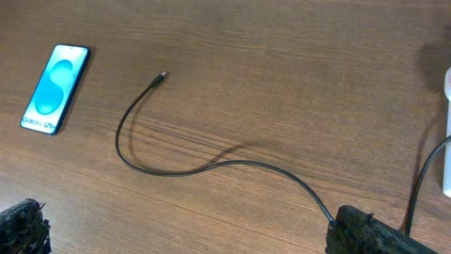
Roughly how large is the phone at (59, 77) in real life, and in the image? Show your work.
Actual size ≈ 15.6 cm
Edge pixels: (37, 130), (73, 45)
Apparent size = √((73 - 37)² + (130 - 45)²) = 92 px
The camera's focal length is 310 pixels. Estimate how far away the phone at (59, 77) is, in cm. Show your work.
Distance = focal length × actual size / apparent size = 310 × 15.6 / 92 = 52.6 cm
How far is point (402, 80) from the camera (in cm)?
38.9
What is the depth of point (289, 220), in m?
0.36
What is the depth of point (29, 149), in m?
0.49
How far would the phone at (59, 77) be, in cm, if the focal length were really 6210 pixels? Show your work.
Distance = focal length × actual size / apparent size = 6210 × 15.6 / 92 = 1053.0 cm
